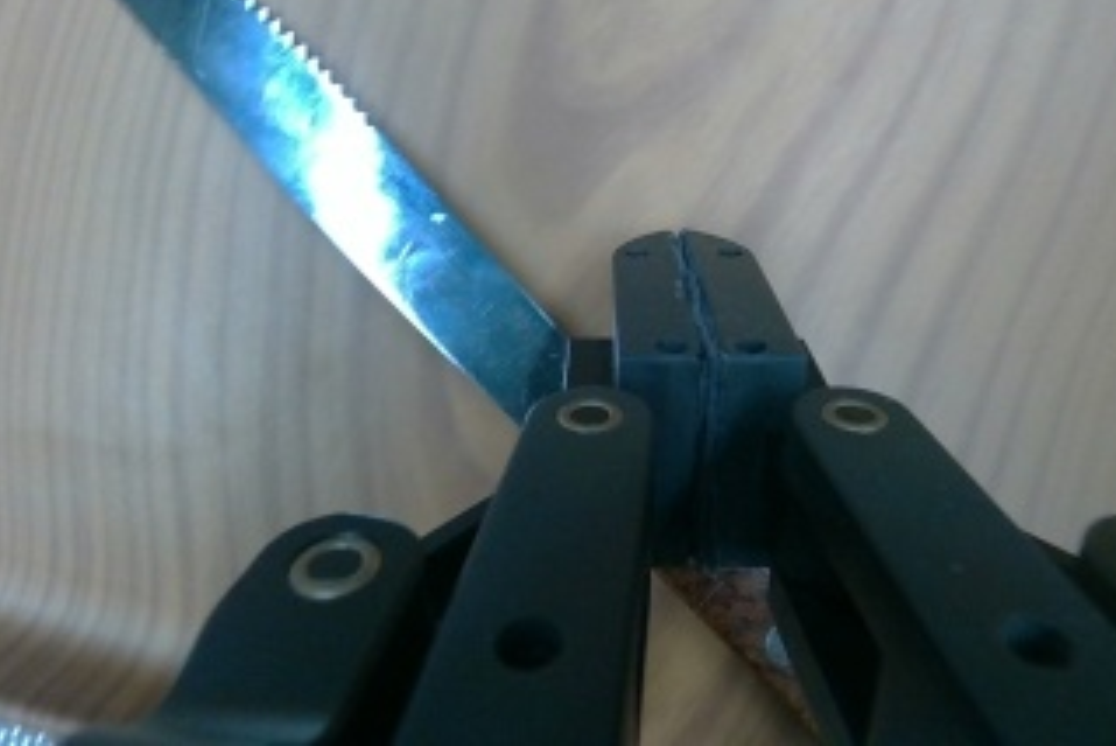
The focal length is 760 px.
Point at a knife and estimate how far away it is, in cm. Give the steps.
Pixel: (344, 176)
Opposite edges: (270, 175), (353, 99)
Size in the image = sqrt((353 - 270)^2 + (175 - 99)^2) = 113 px
True size ≈ 1.6 cm
Distance from the camera = focal length * true size / size in the image = 760 * 1.6 / 113 = 10.8 cm
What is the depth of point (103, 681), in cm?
10.9
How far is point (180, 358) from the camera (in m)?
0.110
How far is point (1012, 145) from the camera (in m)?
0.110
